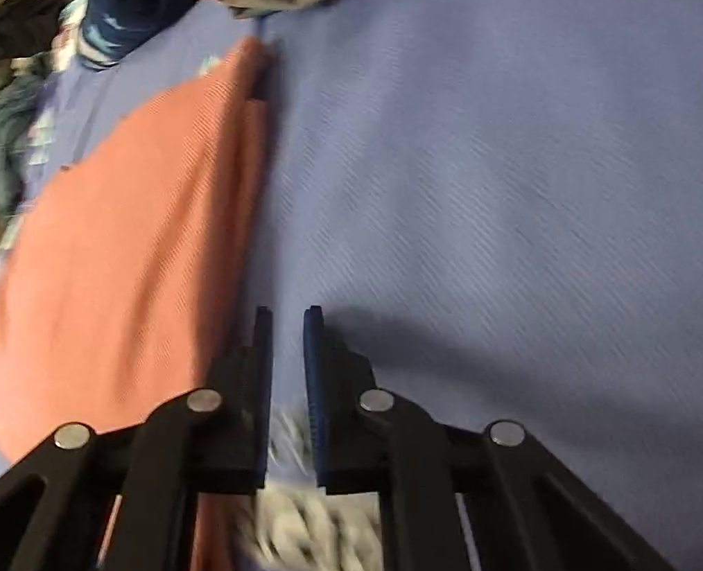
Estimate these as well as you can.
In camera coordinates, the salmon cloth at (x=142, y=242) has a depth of 188 millimetres.
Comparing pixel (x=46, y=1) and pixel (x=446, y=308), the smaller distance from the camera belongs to pixel (x=446, y=308).
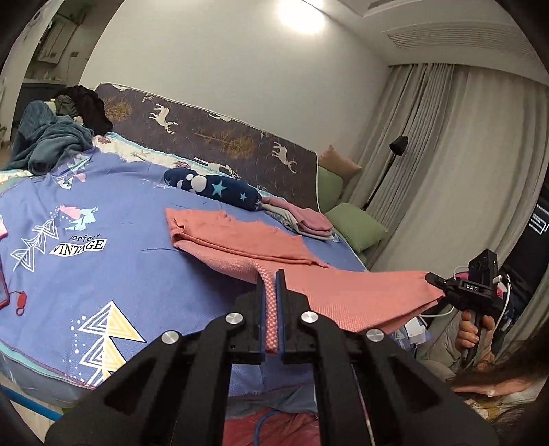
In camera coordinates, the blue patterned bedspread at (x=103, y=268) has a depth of 254 millimetres.
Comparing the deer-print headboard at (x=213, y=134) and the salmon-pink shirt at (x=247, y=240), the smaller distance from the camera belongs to the salmon-pink shirt.
